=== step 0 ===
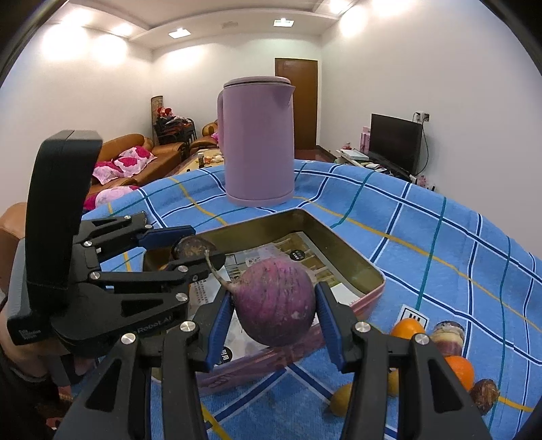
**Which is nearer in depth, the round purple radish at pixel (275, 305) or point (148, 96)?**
The round purple radish at pixel (275, 305).

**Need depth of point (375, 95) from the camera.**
1797 mm.

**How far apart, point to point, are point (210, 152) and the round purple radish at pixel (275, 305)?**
2358 mm.

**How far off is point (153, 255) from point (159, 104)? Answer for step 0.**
4647 mm.

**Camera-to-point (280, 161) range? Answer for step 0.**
342 mm.

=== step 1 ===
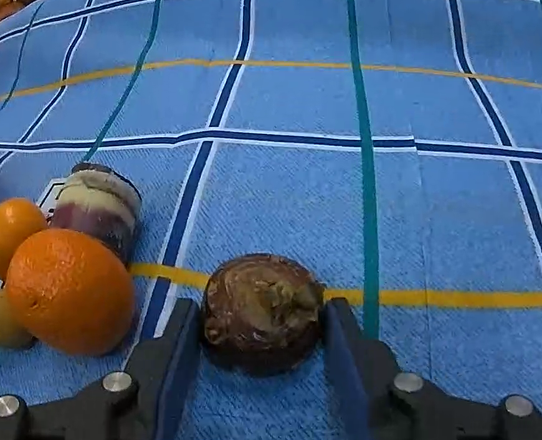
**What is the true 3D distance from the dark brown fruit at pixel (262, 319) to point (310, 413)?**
34 mm.

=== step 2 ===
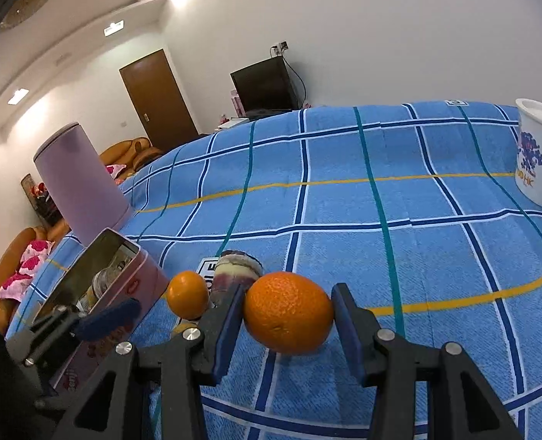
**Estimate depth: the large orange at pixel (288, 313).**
96 mm.

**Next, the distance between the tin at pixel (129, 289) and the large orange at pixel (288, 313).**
161 mm.

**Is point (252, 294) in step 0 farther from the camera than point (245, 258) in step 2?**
No.

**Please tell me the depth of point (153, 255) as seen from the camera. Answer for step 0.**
196 mm.

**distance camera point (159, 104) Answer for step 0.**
3240 mm.

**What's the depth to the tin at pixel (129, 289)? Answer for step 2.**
179 mm.

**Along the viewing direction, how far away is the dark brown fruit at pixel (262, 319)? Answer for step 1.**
108 mm.

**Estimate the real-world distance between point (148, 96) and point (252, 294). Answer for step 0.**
4827 mm.

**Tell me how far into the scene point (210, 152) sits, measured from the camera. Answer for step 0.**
2136 mm.

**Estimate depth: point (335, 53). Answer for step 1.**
237 mm.

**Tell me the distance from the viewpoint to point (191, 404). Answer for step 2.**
46 mm.

